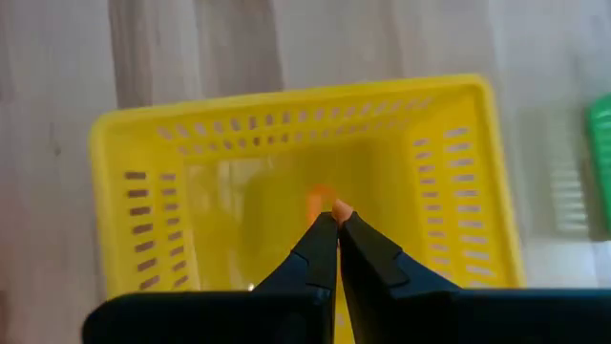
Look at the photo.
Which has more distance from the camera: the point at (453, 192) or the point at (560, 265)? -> point at (560, 265)
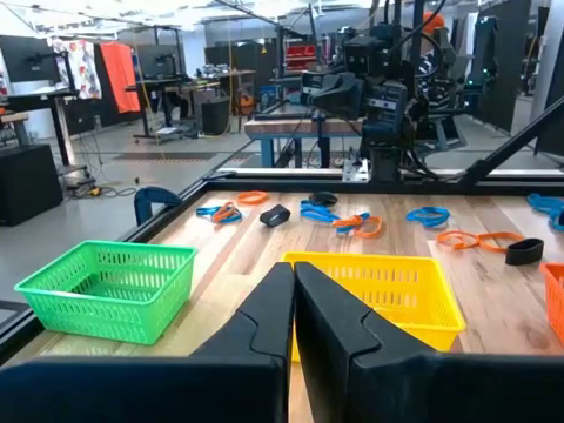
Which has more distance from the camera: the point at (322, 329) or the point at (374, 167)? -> point at (374, 167)
